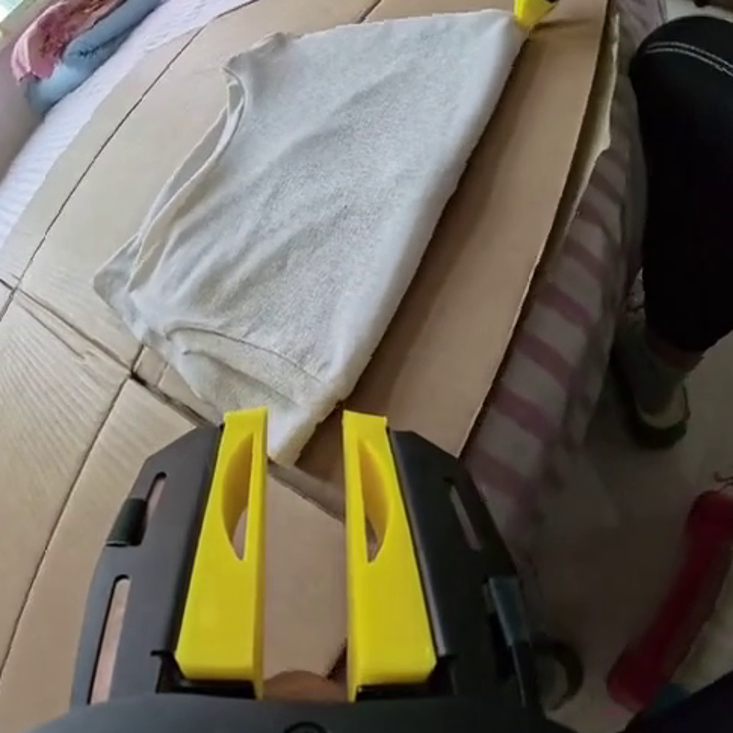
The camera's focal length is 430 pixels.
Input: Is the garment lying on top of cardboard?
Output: Yes, the garment is spread out on cardboard.
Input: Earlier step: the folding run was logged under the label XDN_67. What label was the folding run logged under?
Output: The folding run was logged under the label XDN_67.
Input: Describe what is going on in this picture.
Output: A light-coloured shirt lies folded over on flattened cardboard that covers what looks like a bed. A black gripper with yellow fingers is at one end of the shirt, and another yellow tip is at the far corner. A person's leg in dark clothing is visible to the right.
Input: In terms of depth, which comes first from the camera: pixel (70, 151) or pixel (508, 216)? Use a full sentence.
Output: Measured from the camera, the closer of pixel (70, 151) and pixel (508, 216) is pixel (508, 216).
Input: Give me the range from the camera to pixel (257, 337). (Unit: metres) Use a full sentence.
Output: The camera's distance to pixel (257, 337) comes out to 0.272 m.
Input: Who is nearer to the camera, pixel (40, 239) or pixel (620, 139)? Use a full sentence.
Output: The nearer to the camera, of pixel (40, 239) and pixel (620, 139), is pixel (620, 139).
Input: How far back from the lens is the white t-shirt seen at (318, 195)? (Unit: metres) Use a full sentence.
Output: The depth of the white t-shirt seen at (318, 195) is 0.308 m.
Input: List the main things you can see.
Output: Light shirt, cardboard, yellow and black gripper, striped bedding, a person's leg, red object on the floor
